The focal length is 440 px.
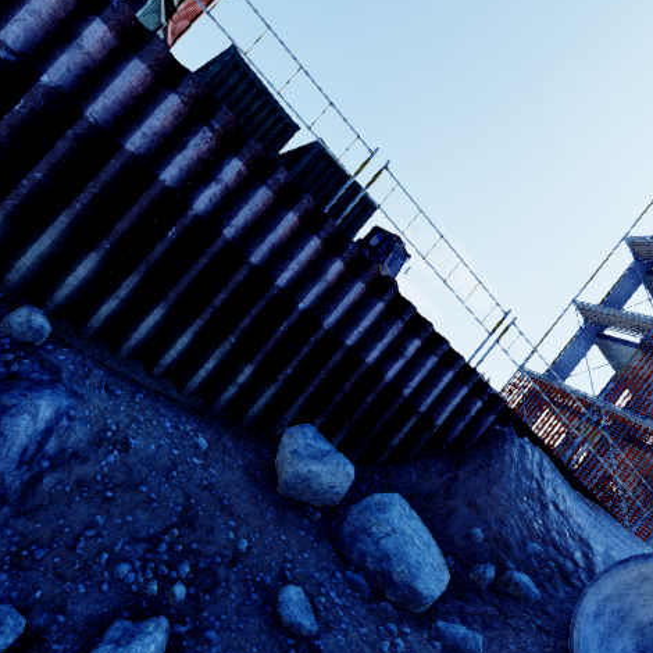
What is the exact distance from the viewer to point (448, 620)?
5.42 meters

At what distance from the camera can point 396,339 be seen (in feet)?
24.7

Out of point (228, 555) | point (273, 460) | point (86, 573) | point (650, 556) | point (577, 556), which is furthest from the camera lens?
point (577, 556)

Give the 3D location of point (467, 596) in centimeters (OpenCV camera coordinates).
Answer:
(191, 366, 600)

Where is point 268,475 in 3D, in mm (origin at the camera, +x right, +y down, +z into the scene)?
(-772, 2011, 5990)

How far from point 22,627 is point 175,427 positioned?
2663 mm

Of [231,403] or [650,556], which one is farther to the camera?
[231,403]

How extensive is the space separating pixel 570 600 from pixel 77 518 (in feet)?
22.0

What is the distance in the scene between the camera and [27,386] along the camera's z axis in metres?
4.37

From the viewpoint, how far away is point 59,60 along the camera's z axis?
4923 mm

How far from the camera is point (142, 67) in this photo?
205 inches

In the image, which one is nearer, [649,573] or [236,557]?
[236,557]

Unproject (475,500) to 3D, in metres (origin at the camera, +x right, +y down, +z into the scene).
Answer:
(2.55, 2.98, 7.55)

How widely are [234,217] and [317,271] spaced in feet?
4.76

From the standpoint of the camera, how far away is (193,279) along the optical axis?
19.7ft

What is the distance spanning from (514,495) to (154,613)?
6.47m

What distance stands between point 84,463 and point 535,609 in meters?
6.09

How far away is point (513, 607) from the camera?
5978 millimetres

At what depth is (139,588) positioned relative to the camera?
3713mm

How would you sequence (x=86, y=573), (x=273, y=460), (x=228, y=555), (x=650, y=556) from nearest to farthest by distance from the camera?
(x=86, y=573)
(x=228, y=555)
(x=650, y=556)
(x=273, y=460)

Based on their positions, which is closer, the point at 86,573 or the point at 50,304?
the point at 86,573

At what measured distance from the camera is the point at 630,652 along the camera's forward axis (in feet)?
17.8

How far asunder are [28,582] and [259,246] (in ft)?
14.3
